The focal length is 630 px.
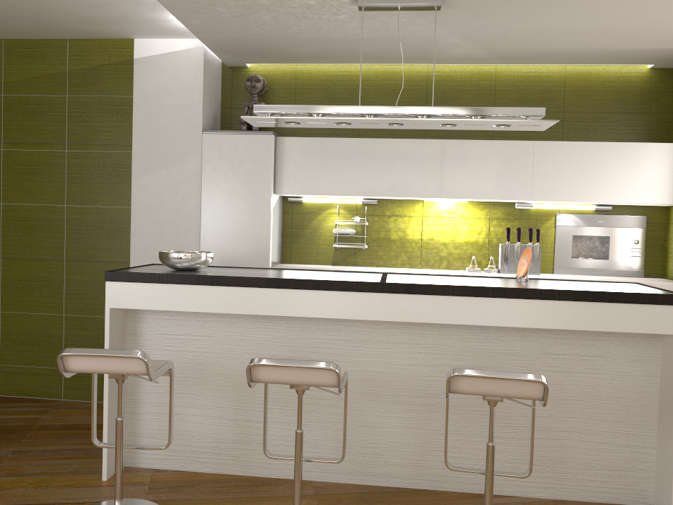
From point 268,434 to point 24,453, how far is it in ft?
4.96

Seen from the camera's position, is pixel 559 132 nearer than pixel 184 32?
No

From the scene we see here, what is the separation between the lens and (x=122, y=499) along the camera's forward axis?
2.94m

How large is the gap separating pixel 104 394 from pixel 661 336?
2.94 meters

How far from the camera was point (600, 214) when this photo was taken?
5.09 metres

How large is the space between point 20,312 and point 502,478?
3705 millimetres

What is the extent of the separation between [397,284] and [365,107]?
101 centimetres

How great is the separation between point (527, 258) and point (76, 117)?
11.2 ft

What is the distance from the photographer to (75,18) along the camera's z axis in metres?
4.18

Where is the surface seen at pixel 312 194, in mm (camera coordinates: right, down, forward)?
(-183, -432, 4696)

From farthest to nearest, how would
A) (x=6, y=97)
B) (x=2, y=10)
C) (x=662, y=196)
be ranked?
(x=6, y=97) → (x=662, y=196) → (x=2, y=10)

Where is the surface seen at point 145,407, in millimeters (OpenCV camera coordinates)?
(-1087, 881, 3557)

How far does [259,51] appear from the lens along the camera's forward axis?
4.59 m

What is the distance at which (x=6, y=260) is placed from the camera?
4.81 metres

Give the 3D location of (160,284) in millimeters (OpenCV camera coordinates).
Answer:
(-929, 170, 3306)

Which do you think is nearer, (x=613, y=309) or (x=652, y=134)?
(x=613, y=309)

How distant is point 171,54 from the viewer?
4.62m

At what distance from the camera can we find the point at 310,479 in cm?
348

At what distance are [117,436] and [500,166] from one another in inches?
123

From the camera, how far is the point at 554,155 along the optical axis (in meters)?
4.51

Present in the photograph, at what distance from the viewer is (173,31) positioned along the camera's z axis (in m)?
4.43

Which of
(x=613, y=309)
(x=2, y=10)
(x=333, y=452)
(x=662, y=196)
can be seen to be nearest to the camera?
(x=613, y=309)

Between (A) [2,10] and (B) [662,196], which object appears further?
(B) [662,196]
